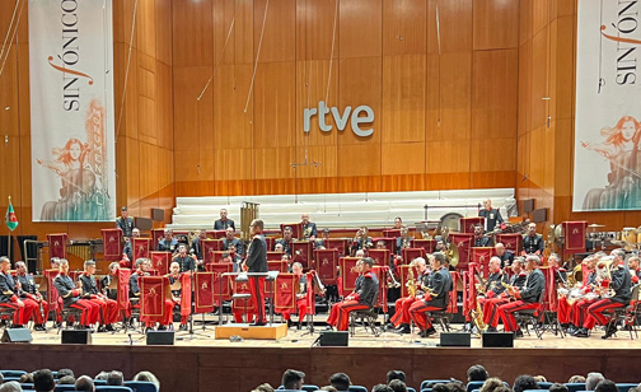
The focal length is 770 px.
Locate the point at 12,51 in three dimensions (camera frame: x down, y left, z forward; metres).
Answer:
(-3.54, 7.57, 18.75)

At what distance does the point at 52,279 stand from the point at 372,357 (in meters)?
6.23

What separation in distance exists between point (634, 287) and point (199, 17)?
14811 mm

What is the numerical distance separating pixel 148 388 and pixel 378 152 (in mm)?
15594

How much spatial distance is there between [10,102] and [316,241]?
9.13 meters

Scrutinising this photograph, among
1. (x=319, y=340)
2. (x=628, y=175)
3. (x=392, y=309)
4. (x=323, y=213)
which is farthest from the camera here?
(x=323, y=213)

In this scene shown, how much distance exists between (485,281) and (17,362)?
694 centimetres

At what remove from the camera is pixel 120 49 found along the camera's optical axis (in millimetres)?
18918

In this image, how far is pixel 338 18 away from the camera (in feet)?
71.0

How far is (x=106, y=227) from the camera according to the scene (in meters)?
18.6

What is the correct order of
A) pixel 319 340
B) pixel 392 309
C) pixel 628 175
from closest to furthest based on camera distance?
pixel 319 340 → pixel 392 309 → pixel 628 175

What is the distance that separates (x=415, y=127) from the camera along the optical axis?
70.4 ft

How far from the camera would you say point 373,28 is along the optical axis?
849 inches

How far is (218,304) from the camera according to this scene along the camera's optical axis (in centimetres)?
1155

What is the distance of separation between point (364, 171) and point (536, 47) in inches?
206

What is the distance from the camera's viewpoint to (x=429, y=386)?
6.63 m

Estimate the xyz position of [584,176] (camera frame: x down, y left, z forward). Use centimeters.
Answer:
(-37, -559, 1735)

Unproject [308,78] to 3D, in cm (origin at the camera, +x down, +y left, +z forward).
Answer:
(-317, 37, 2162)

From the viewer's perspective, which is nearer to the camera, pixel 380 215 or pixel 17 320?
pixel 17 320

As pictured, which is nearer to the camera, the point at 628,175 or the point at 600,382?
the point at 600,382

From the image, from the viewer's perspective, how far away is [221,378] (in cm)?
844

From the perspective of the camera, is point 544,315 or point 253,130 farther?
point 253,130

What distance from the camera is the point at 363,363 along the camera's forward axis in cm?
852
